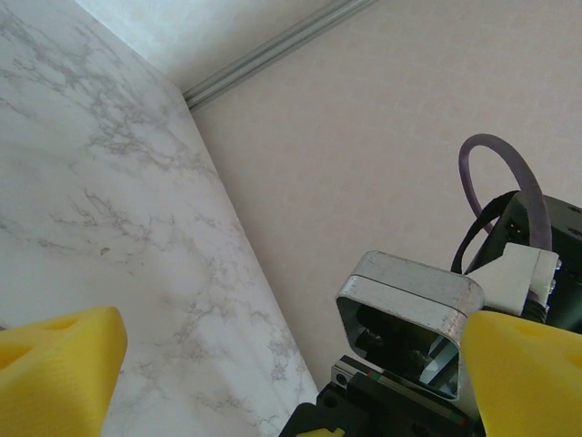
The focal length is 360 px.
Relative to the camera, the spot at (326, 224) sits at a depth of 0.750 m.
The estimated depth of the spot at (320, 331) from the camera is 0.734 m.
The spot at (19, 45) has a depth from the camera of 0.344 m.
Comparing how far the spot at (448, 370) and the spot at (268, 116) are from the camera, the nearer is the spot at (448, 370).
